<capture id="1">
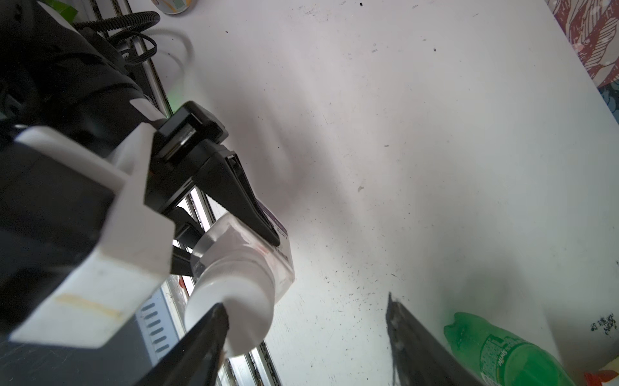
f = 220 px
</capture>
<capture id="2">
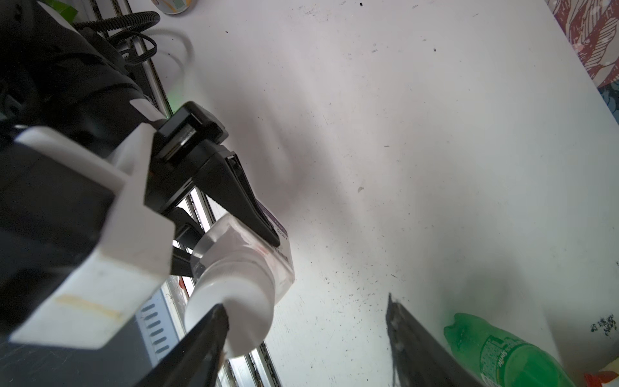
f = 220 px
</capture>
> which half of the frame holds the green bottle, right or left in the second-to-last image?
right
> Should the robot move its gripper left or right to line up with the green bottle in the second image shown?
right
